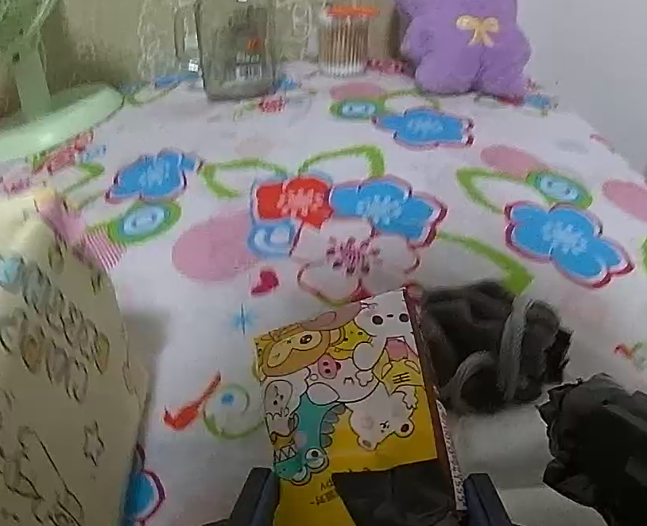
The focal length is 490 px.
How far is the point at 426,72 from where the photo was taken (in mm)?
464

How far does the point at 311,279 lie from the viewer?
24.6cm

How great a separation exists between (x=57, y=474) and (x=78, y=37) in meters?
0.61

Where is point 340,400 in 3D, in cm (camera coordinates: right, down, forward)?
(0.4, 3.5, 12.2)

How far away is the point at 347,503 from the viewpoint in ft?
0.34

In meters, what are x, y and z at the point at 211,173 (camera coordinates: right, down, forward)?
(-0.081, -0.066, 0.346)

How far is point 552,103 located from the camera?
470 millimetres

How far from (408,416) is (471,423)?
5.5cm

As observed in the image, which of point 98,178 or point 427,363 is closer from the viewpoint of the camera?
point 427,363

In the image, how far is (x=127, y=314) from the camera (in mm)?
234

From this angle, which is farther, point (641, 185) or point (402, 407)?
point (641, 185)

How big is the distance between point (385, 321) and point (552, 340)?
0.07 metres

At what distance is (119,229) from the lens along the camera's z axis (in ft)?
0.98

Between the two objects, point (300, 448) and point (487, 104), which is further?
point (487, 104)

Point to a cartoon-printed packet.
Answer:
(350,429)

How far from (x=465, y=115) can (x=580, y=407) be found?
0.37 metres

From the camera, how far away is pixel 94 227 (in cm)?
30.5

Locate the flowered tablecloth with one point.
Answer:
(234, 182)

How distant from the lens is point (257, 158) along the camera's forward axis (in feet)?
1.18
